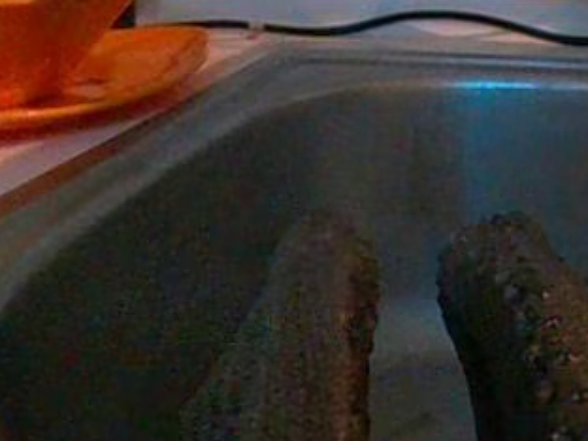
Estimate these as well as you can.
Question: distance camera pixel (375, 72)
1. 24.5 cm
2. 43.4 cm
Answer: 2

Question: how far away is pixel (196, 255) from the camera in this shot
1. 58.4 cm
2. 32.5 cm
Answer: 2

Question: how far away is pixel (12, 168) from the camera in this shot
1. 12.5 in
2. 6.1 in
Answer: 1

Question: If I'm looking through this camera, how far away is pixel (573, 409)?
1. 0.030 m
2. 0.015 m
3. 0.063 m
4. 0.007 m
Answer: 3

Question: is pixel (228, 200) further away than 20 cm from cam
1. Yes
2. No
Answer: 1

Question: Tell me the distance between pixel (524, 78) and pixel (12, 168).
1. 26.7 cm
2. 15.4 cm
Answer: 1

